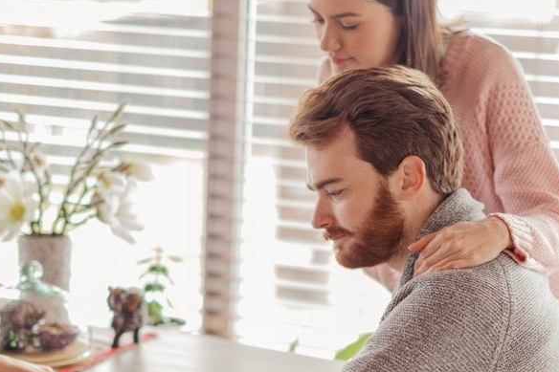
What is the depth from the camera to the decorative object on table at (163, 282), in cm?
262.5
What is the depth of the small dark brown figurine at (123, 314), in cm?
227.9
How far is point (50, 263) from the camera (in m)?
2.385
